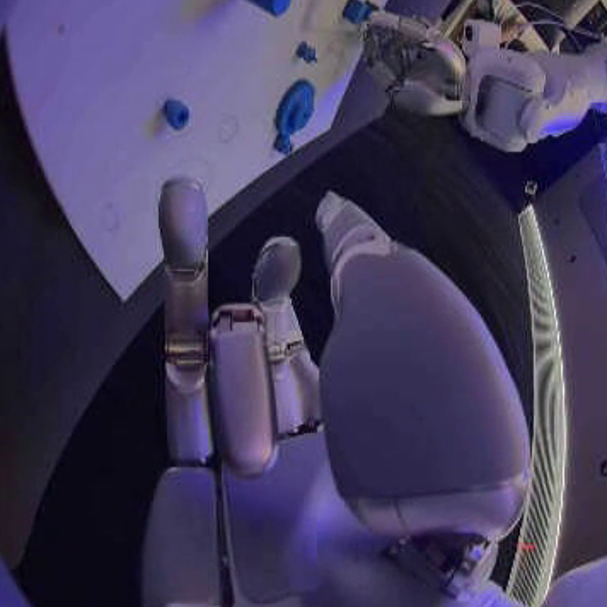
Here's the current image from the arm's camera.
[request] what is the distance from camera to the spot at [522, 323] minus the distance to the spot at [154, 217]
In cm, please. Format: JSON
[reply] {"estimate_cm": 99.8}
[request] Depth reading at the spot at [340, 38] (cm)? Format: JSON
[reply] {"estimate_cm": 20.1}
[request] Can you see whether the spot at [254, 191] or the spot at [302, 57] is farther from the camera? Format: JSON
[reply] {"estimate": "spot at [254, 191]"}
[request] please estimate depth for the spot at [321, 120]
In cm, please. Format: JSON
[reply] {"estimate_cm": 33.1}
